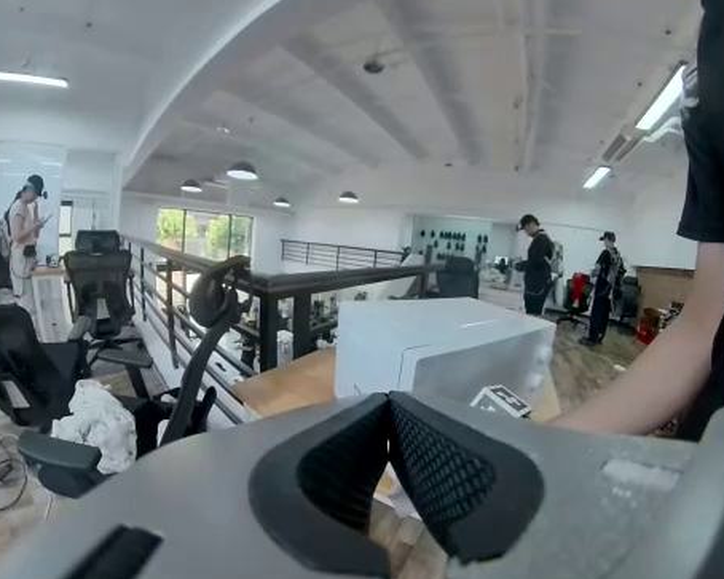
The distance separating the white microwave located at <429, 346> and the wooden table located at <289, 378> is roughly 1.7 ft.
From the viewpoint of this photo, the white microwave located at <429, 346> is 1.2 ft away.
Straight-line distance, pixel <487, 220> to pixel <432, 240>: 4.4 ft.
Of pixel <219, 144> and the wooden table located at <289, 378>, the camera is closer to the wooden table located at <289, 378>.
